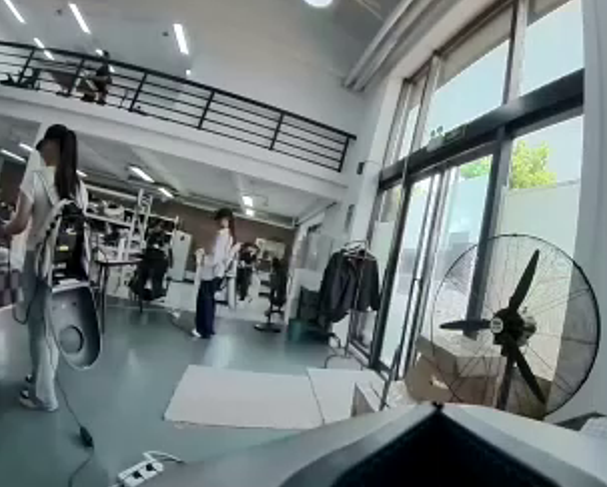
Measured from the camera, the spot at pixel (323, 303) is 3.42 m away.
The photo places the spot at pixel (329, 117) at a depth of 4.87 m.
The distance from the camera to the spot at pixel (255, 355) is 3.25 m.
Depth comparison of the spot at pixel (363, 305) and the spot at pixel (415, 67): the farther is the spot at pixel (415, 67).
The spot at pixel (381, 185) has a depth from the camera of 3.97 m.
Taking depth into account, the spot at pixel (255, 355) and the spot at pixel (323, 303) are 0.91 m apart.
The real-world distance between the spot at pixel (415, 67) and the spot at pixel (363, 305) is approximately 3.40 m.
